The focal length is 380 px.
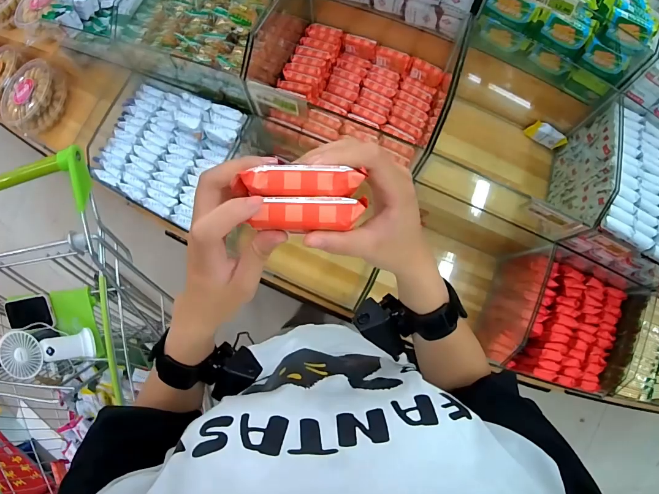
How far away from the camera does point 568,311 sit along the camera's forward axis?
64.0 centimetres

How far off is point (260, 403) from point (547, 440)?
0.231 metres

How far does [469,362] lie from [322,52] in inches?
22.34

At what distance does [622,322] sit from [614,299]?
0.065m

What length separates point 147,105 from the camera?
0.666 meters

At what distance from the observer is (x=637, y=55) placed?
0.377m

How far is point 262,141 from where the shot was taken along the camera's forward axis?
2.223 feet

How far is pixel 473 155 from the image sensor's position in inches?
26.60

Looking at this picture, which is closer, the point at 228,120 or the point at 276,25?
the point at 276,25

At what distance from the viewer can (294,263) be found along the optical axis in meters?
0.847

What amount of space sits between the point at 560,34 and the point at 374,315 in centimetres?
49.8

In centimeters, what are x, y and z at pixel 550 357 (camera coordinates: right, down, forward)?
(43.2, 23.4, 62.8)

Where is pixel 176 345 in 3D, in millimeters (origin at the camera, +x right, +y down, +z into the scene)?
(-125, 86, 291)

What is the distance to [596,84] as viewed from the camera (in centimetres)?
47.8

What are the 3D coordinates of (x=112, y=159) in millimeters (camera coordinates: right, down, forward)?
(-434, -163, 651)

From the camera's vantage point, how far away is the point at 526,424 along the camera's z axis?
0.267 meters

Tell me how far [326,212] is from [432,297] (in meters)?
0.143

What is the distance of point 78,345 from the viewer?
0.576 metres

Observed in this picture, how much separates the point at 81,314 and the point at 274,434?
0.604 m
